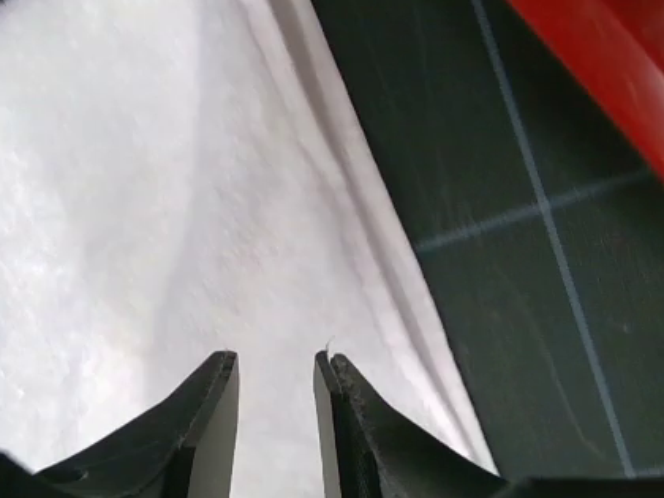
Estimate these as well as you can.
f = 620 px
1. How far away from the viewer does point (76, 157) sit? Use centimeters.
25.9 cm
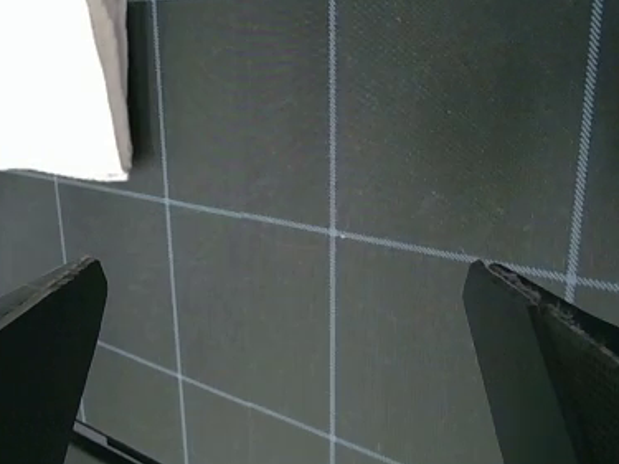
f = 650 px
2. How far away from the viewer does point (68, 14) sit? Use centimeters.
30.0 cm
